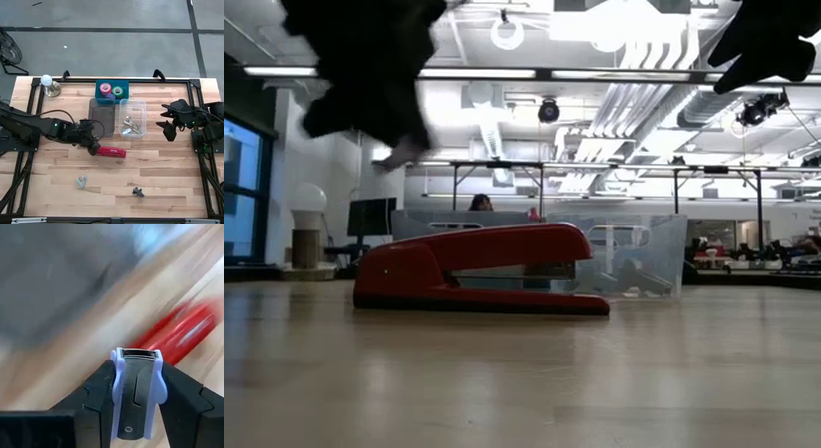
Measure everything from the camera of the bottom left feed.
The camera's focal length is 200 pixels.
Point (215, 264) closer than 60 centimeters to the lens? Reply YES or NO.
YES
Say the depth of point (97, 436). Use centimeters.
5.8 centimeters
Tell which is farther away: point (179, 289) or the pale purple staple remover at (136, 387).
point (179, 289)
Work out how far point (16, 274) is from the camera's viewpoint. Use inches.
8.4 inches
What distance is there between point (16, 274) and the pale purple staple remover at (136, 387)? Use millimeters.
187 millimeters
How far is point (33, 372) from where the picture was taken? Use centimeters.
20.3 centimeters
